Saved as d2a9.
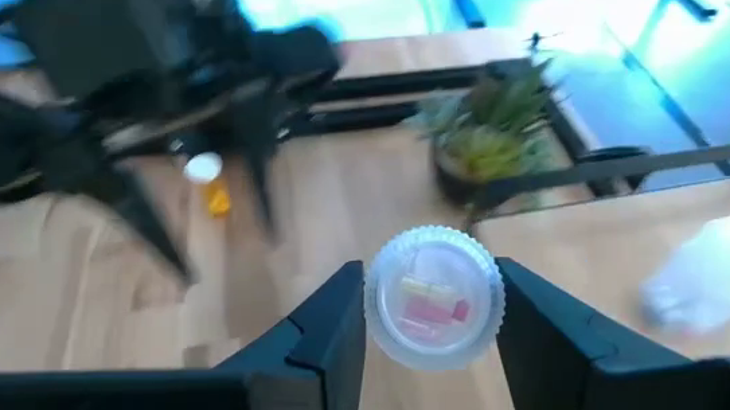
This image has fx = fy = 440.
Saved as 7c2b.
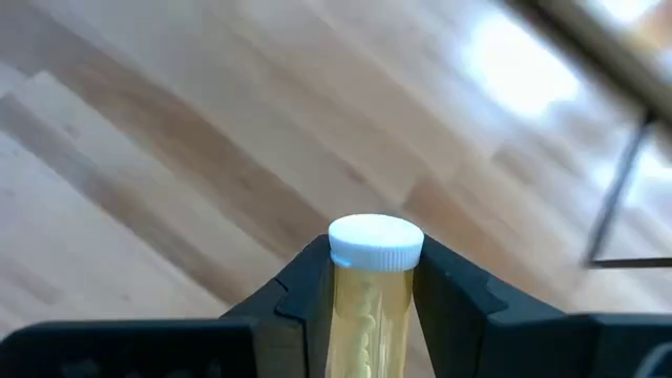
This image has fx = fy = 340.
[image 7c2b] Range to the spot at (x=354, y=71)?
28.2 centimetres

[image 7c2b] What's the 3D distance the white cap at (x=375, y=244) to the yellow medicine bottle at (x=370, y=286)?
1.2 centimetres

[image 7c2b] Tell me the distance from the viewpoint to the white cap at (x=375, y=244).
8.6 centimetres

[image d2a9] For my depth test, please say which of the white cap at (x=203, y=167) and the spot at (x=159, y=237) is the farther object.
The white cap at (x=203, y=167)

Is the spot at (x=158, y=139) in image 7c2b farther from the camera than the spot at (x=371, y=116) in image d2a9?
No

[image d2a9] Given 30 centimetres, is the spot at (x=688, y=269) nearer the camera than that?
Yes

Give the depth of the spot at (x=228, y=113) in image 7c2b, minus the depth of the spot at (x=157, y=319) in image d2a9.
-11.7 centimetres

